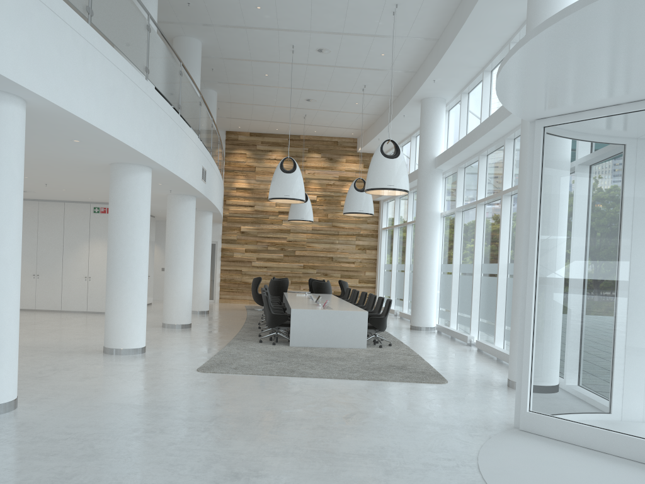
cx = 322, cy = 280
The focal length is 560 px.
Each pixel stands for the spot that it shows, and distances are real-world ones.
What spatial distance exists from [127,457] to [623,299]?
4413 mm

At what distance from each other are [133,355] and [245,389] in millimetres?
3040

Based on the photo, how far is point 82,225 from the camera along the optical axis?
15.5 meters

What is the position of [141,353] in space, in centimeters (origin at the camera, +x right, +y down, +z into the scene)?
(-301, 120, 927)

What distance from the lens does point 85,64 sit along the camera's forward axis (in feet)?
20.6

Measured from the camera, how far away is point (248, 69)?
580 inches

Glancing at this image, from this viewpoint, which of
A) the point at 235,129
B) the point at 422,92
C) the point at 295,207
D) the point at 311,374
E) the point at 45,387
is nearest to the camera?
the point at 45,387

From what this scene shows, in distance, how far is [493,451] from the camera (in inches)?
194

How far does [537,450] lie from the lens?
502 cm

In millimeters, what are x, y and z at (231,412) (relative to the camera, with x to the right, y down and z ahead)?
(-955, 1382, 5862)

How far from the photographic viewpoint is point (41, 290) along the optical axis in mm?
15496

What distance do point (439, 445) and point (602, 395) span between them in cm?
156

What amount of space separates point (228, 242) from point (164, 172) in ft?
39.6

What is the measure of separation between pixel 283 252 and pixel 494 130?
492 inches

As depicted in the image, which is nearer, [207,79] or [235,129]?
[207,79]

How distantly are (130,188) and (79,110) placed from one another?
2.89 m

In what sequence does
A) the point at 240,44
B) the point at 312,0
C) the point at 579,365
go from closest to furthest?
the point at 579,365, the point at 312,0, the point at 240,44

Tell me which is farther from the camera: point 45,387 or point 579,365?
point 45,387

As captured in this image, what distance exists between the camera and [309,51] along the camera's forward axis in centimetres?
1334

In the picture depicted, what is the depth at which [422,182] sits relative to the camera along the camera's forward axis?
14.8m

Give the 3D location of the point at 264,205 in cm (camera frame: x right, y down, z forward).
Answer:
(-226, -296, 2186)

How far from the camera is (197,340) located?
11.1m

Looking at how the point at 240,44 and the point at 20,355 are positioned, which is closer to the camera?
the point at 20,355
